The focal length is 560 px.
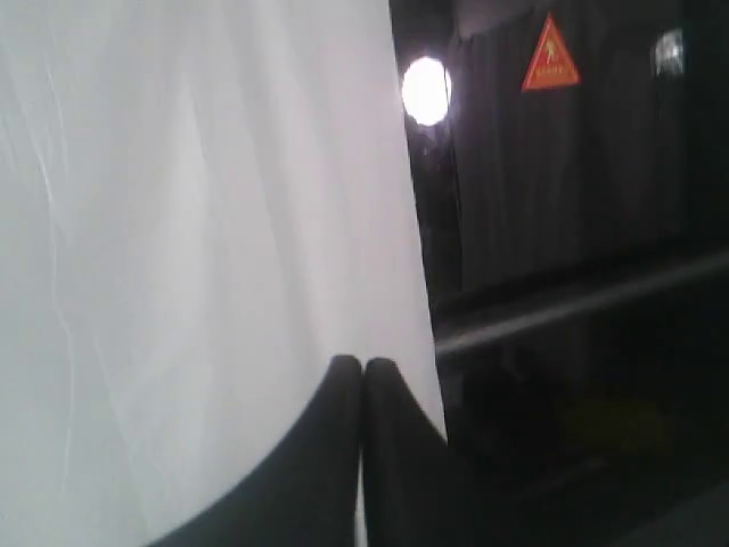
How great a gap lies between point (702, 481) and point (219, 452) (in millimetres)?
2028

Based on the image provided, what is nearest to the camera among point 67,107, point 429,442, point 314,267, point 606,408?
point 429,442

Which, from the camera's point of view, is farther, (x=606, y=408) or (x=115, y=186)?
(x=606, y=408)

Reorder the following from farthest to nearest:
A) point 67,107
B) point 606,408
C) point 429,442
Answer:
point 606,408 → point 67,107 → point 429,442

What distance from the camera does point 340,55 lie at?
68.7 cm

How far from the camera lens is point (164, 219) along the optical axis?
0.657 m

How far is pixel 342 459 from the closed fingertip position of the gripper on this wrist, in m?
0.042

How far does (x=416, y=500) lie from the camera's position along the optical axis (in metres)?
0.068

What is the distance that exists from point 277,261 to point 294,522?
0.656 m

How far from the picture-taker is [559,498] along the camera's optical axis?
6.878ft

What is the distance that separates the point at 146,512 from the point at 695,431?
7.538 feet

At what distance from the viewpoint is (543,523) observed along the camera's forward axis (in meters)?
1.991

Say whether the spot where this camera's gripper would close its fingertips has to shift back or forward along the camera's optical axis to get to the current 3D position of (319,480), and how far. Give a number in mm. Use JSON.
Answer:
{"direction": "back", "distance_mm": 48}

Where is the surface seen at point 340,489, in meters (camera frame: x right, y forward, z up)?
(-0.003, 0.071, -0.030)

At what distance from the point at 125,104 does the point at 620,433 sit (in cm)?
224.5

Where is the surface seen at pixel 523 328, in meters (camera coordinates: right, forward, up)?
(0.437, 1.535, -0.210)

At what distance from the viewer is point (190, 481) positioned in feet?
2.348

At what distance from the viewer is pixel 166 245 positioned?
0.662 meters

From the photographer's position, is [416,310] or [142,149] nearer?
[142,149]

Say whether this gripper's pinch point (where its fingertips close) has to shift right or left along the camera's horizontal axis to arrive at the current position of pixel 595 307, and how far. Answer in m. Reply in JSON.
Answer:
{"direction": "right", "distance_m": 0.665}

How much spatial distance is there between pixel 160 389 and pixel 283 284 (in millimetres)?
193

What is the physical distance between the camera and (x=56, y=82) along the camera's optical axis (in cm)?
60.0

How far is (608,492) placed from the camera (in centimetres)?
208.6

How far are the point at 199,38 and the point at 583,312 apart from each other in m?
1.326

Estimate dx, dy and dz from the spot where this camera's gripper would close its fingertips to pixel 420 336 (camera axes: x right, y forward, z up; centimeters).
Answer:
(8.3, 67.7, -8.9)

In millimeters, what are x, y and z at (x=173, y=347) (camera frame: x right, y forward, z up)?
(-229, 683, -115)

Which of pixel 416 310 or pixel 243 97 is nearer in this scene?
pixel 243 97
